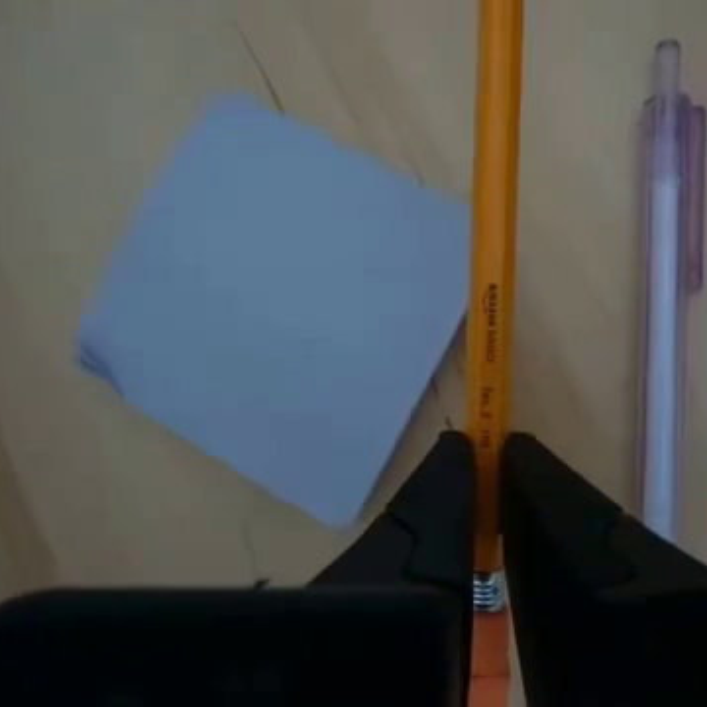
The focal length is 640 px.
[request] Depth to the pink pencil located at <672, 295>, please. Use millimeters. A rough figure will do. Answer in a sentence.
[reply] I'd say 137 millimeters.
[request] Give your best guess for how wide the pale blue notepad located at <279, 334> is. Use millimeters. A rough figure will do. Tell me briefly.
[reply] Something like 78 millimeters.
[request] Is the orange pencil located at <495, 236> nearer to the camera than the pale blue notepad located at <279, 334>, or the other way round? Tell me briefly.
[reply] Closer: the orange pencil
